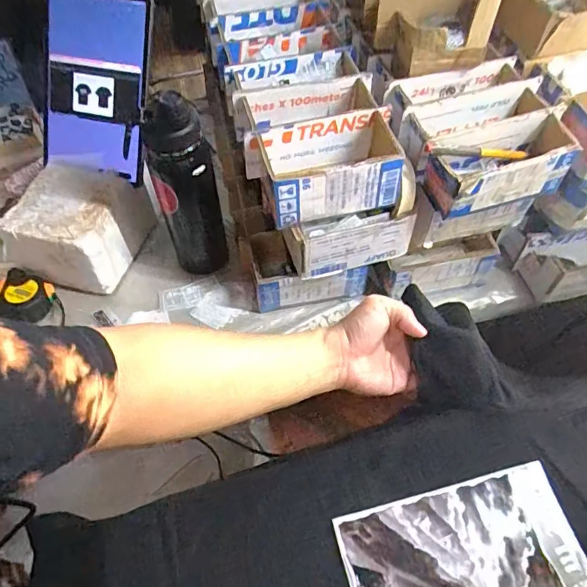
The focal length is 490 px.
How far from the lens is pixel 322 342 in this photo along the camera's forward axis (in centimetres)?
47.8

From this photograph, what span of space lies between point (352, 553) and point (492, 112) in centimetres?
54.5

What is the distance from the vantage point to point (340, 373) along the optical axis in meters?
0.478

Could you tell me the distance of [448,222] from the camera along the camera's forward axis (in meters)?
0.645

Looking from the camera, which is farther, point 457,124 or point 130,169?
point 130,169

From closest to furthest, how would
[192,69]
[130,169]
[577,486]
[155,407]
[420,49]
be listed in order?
[155,407] → [577,486] → [420,49] → [130,169] → [192,69]

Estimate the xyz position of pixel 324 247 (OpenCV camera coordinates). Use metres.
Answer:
(0.037, -0.057, 0.603)

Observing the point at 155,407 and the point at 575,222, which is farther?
the point at 575,222

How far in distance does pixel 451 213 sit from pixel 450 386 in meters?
0.214

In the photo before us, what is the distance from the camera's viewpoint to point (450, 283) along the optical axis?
2.317 feet

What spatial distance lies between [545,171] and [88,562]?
613 millimetres

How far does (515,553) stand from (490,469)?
0.068m

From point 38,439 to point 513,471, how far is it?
0.390m

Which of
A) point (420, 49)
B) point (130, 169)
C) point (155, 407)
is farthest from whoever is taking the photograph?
point (130, 169)

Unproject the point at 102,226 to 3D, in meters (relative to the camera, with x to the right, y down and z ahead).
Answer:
(-0.262, -0.092, 0.673)

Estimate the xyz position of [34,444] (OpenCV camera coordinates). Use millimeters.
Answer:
(-144, 84, 273)

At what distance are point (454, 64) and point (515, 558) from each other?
55.1cm

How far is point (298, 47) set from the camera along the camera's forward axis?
0.709m

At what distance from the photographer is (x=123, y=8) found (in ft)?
2.187

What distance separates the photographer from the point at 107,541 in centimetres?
42.6

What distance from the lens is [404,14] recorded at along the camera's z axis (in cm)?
62.1

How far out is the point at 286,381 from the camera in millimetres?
449

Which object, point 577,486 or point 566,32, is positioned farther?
point 566,32
